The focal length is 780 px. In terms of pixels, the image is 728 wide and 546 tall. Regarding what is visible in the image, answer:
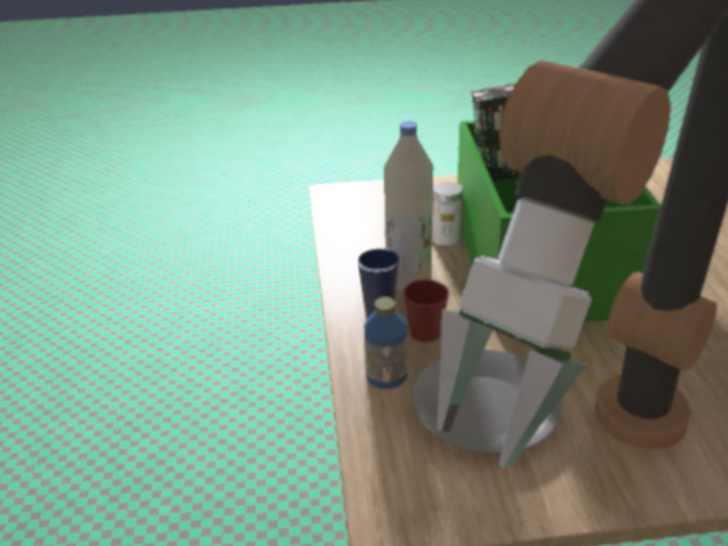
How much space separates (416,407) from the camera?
1.164 metres

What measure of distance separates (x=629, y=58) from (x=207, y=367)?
1.820 m

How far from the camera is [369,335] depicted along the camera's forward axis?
3.881 ft

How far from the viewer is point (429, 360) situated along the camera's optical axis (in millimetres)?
1283

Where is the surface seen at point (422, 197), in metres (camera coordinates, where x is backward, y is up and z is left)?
(-1.343, 0.130, -0.100)

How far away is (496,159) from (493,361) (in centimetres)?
40.1

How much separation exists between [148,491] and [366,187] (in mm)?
904

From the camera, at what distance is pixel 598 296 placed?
4.340 feet

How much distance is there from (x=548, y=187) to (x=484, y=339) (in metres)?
0.160

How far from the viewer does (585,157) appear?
24.55 inches

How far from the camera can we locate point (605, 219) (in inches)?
48.71

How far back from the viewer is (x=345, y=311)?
1399 millimetres

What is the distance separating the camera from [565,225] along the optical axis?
0.648 meters

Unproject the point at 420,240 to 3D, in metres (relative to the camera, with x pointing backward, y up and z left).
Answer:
(-1.391, 0.058, -0.101)

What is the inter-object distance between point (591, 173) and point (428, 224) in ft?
2.487

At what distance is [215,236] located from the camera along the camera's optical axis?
9.478ft

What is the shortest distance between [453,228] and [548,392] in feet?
2.982

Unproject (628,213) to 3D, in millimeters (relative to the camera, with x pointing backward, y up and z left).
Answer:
(-1234, 94, -417)
